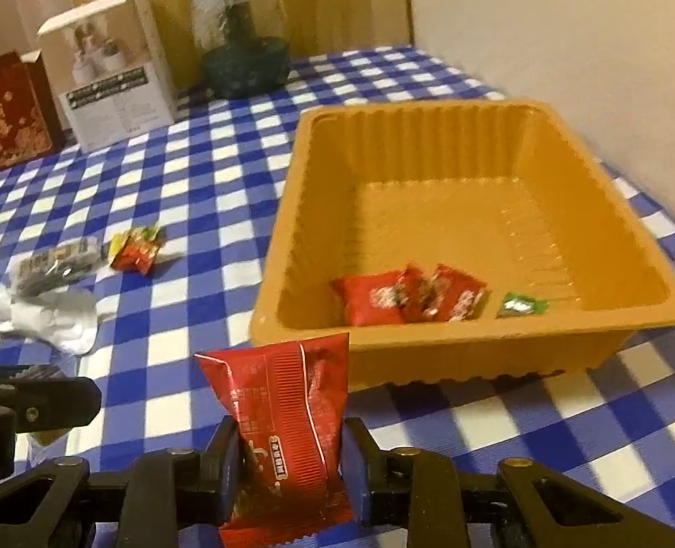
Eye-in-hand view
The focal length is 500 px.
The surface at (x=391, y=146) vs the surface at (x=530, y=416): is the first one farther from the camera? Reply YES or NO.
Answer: YES
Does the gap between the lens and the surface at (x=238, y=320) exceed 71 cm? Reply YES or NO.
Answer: NO
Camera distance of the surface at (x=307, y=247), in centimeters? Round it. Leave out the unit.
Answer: 30
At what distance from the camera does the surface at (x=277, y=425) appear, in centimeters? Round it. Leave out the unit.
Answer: 13
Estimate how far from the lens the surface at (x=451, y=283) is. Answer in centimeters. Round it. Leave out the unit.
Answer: 31
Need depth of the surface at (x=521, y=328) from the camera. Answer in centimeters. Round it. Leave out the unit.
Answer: 21
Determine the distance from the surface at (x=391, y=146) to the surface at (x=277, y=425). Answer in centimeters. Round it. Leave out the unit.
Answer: 33
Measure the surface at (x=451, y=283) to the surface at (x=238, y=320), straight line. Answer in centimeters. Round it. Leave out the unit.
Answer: 14
